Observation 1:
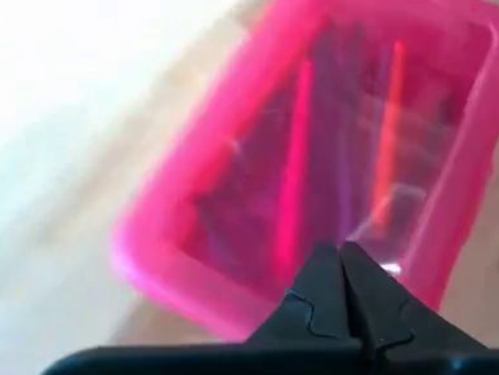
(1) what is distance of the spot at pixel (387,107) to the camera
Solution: 9.9 inches
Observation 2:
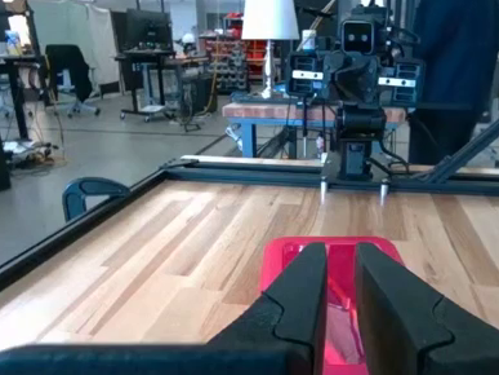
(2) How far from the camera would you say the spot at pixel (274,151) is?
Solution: 83.4 inches
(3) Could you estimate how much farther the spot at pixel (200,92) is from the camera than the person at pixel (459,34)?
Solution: 135.4 inches
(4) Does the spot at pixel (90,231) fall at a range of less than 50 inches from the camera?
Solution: Yes
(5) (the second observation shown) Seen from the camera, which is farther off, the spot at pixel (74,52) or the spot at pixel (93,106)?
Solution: The spot at pixel (93,106)
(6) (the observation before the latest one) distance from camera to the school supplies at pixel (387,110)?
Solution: 9.8 inches
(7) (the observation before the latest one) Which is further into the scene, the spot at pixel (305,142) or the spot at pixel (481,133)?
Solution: The spot at pixel (305,142)
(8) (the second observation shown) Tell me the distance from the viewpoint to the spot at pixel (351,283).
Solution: 17.4 inches
